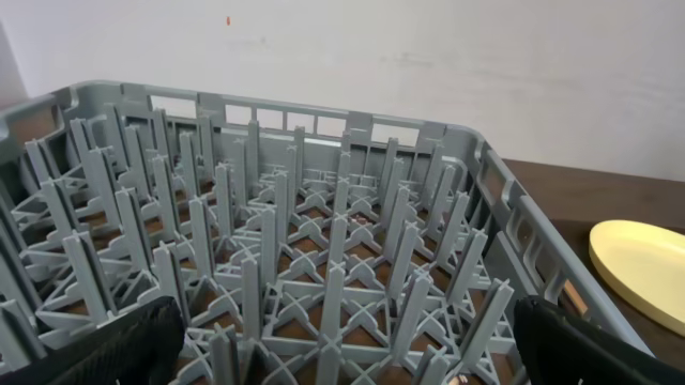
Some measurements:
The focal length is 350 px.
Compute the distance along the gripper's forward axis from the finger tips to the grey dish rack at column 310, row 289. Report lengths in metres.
0.16
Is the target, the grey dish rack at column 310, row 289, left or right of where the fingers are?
left
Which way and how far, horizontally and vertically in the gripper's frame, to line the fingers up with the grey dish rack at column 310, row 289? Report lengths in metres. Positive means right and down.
(-0.03, 0.13)
